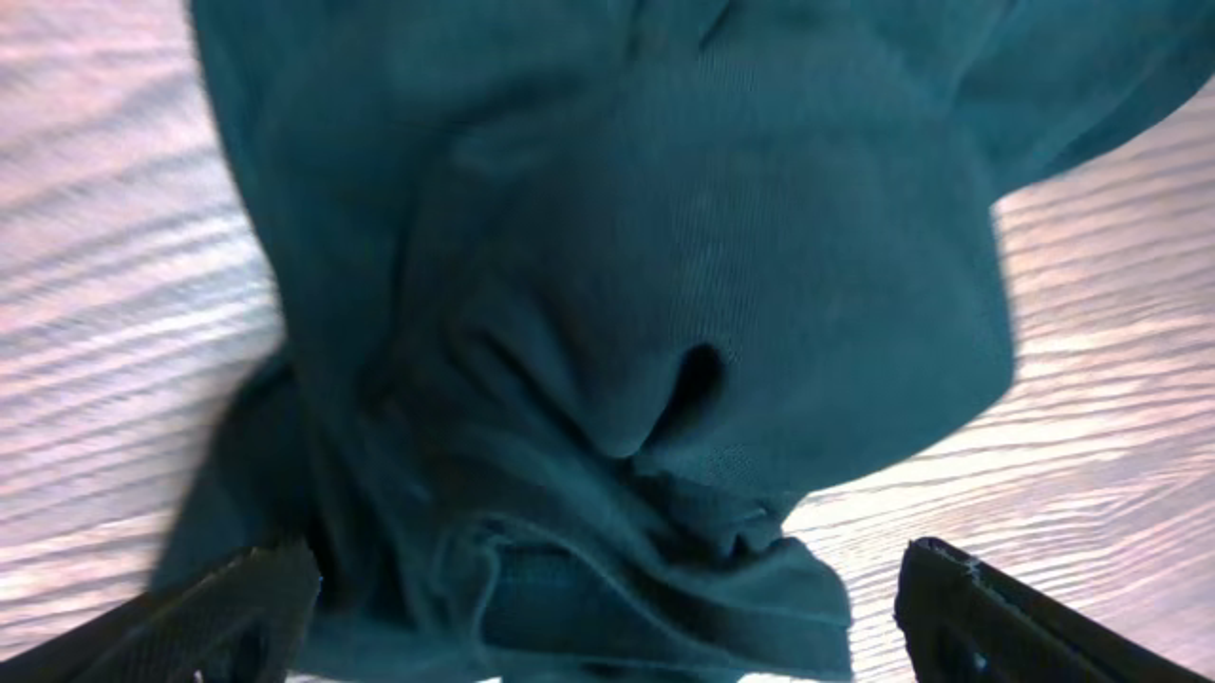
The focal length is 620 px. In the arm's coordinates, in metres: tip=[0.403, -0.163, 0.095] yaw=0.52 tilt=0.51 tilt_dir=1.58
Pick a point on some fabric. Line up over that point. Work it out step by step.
Fabric: pixel (513, 437)
Going straight down, the gripper lands at: (543, 477)
Offset right in the picture ≈ -0.007 m
Offset up in the picture ≈ 0.010 m
Picture right, in the arm's axes = (cos(yaw), sin(yaw)) = (cos(0.52), sin(0.52)) = (0.868, 0.497)
Picture up, in the arm's axes = (-sin(yaw), cos(yaw)) = (-0.497, 0.868)
Move = offset right * picture right + offset up * picture up = -0.007 * (0.868, 0.497) + 0.010 * (-0.497, 0.868) = (-0.011, 0.005) m
New position = tip + move = (0.403, -0.163) + (-0.011, 0.005) = (0.392, -0.158) m
Length of the move = sqrt((-0.011)^2 + 0.005^2) = 0.012 m
Lined up before the move (within 0.02 m)? 0.012 < 0.02, so yes
